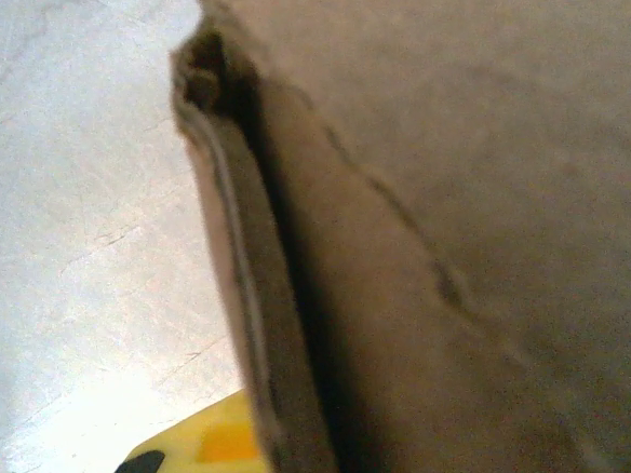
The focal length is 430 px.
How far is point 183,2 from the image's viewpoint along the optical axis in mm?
201

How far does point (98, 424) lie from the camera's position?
0.685 feet

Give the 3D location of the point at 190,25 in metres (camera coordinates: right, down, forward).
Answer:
(-0.061, -0.103, 0.205)

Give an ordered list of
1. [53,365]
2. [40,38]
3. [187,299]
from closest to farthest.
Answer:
[40,38] < [53,365] < [187,299]

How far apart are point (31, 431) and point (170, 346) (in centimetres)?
7.2

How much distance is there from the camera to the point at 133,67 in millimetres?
192

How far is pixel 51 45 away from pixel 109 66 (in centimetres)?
2.3

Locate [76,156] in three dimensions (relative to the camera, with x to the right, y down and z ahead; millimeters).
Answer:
(-106, -36, 184)

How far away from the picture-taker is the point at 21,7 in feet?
0.537

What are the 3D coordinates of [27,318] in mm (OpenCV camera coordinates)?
(-128, 36, 182)

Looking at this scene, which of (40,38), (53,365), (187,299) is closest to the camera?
(40,38)

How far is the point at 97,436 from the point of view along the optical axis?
209 mm

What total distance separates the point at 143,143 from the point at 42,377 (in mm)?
119

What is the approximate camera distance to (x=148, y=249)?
21.0cm

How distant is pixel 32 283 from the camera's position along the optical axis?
18.1 cm

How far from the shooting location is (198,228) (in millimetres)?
225

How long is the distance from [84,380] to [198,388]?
62 millimetres

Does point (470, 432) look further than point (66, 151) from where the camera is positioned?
No

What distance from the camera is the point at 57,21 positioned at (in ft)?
0.563

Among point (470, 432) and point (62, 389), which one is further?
point (62, 389)

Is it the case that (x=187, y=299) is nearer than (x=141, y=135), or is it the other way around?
(x=141, y=135)

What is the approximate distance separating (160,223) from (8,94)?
0.270ft

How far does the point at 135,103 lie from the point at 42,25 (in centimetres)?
4.5
